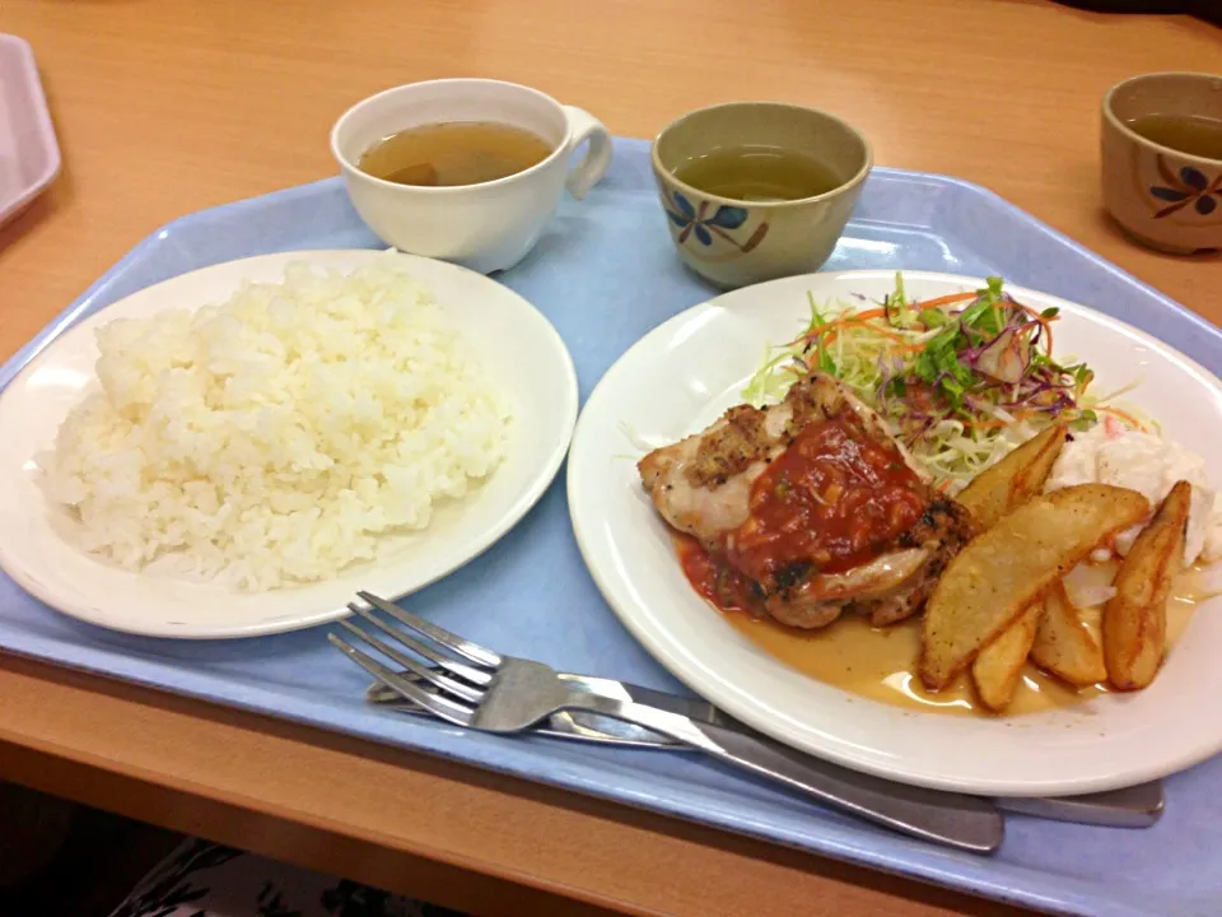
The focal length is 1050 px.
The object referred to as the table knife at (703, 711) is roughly 21.9 cm long.
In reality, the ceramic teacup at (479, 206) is 10.7 cm wide.
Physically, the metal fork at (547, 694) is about 19.3 cm in length.
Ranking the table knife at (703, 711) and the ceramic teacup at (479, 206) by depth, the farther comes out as the ceramic teacup.
